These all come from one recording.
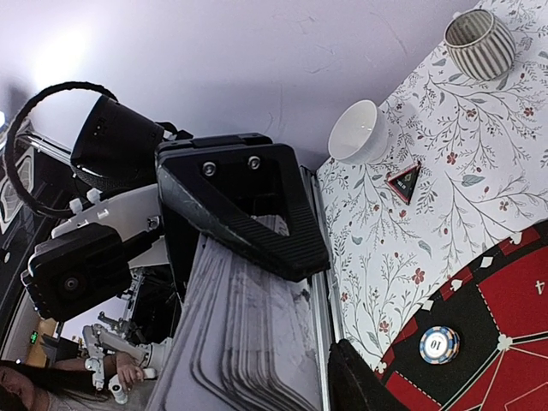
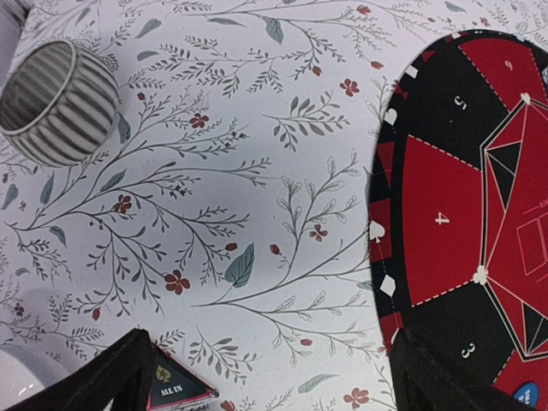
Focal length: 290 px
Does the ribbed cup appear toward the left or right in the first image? right
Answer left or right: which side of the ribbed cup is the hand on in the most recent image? right
